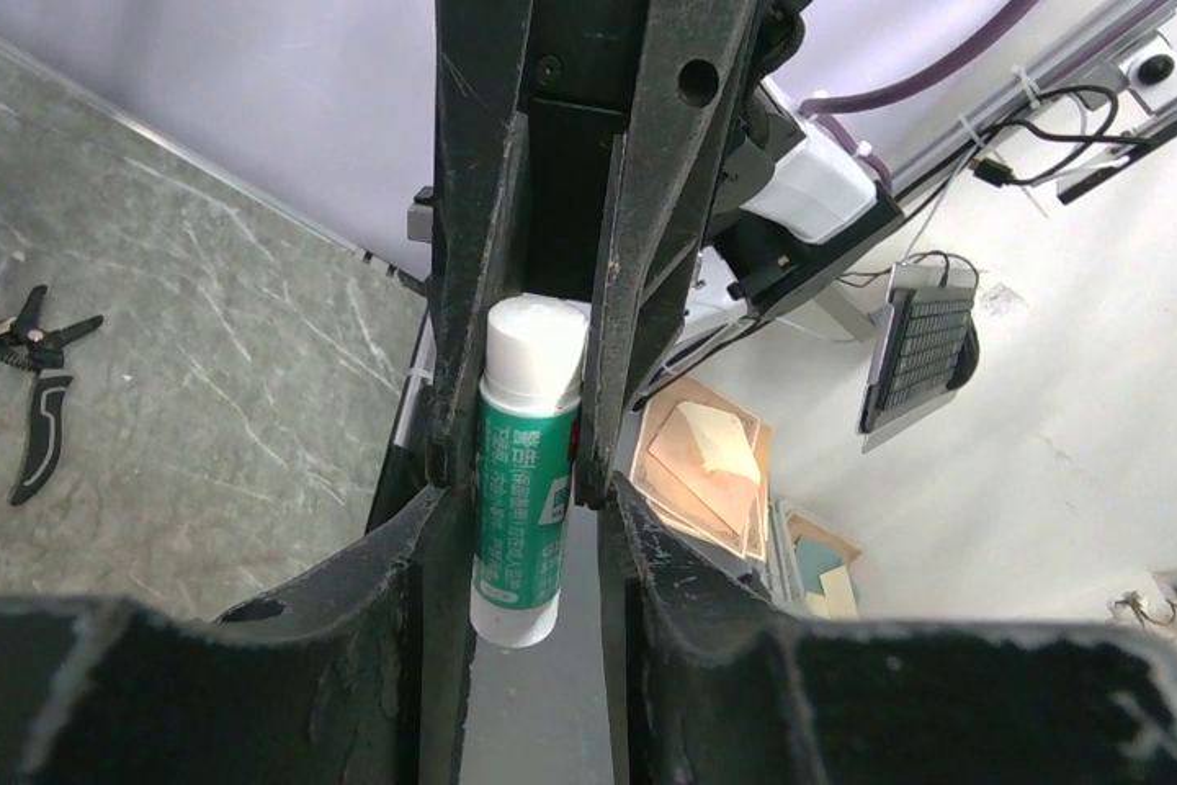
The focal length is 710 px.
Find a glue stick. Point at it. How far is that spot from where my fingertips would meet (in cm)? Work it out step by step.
Where the fingertips would meet: pixel (538, 480), depth ≈ 14.9 cm
Glue stick: pixel (537, 326), depth ≈ 11.2 cm
Forward = object depth − fingertip depth = 11.2 − 14.9 = -3.7 cm
Right of the fingertips ≈ 0.1 cm
Down from the fingertips ≈ -2.9 cm
Total distance = √(forward² + right² + down²) = √((-3.7)² + 0.1² + (-2.9)²) = 4.7 cm
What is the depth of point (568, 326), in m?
0.113
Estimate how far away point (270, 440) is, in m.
0.583
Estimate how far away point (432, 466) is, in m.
0.126
